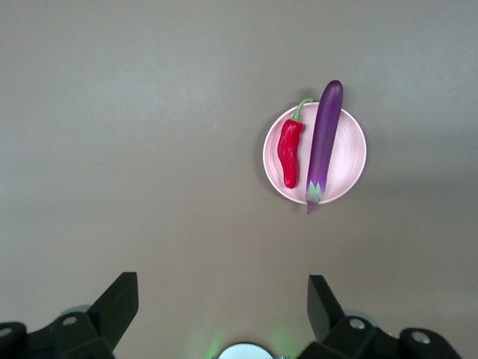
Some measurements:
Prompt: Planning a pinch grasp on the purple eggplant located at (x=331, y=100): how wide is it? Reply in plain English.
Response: My estimate is 3.6 cm.

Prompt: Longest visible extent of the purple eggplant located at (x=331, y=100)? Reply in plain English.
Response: Roughly 25.2 cm.

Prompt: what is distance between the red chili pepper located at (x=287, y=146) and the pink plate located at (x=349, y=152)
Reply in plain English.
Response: Somewhere around 13.2 cm.

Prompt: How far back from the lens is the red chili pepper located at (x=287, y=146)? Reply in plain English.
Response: About 54.2 cm from the camera.

